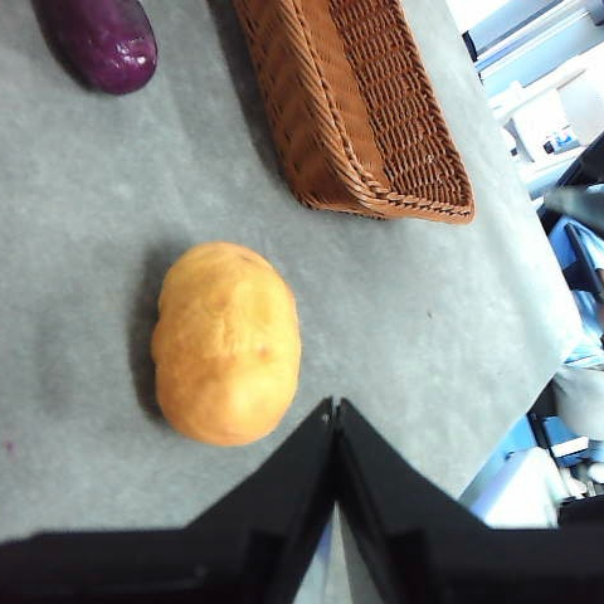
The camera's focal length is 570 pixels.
<question>Homework: given the wrist camera view, must the robot's hand move up or down to point directly at the basket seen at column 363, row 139?
(A) down (B) up</question>
<answer>(B)</answer>
<question>Which way is the purple eggplant from the fingertips, left or right, and how far?
(A) right by 100 millimeters (B) left by 100 millimeters</question>
<answer>(B)</answer>
<question>Give the horizontal offset in the image from the fingertips to the basket.
(A) left by 24 millimeters (B) right by 24 millimeters</question>
<answer>(B)</answer>
<question>How much up or down, in end-effector terms, separates the jaws' aim from the purple eggplant?
(A) up by 91 millimeters (B) down by 91 millimeters</question>
<answer>(A)</answer>
<question>how much further does the gripper need to advance to be level with the basket
(A) 386 millimeters (B) 722 millimeters (C) 207 millimeters (D) 111 millimeters</question>
<answer>(A)</answer>
